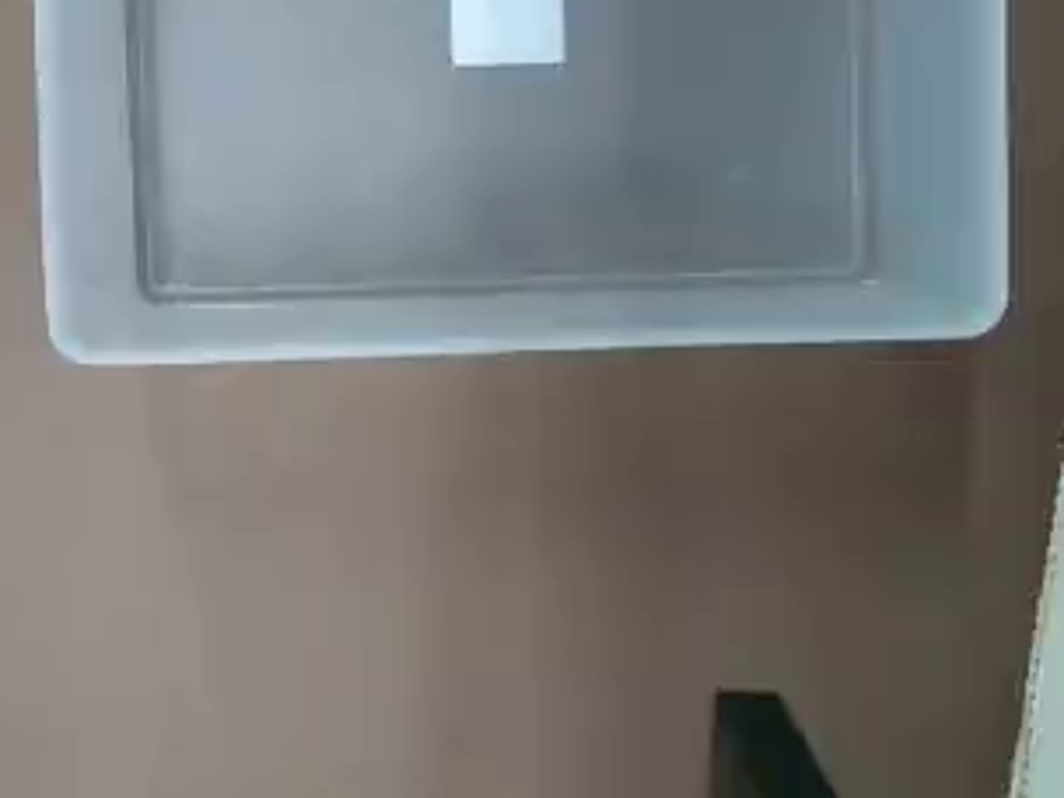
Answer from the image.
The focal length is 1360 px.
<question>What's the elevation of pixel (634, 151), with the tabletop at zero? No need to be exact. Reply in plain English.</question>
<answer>Relative to the tabletop, the height of pixel (634, 151) is 0 mm.</answer>
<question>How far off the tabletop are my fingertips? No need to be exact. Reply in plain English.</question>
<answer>To bring its tips level with the tabletop, the hand must descend 401 mm.</answer>
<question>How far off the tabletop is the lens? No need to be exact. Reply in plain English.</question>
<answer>The lens's height over the tabletop is 554 mm.</answer>
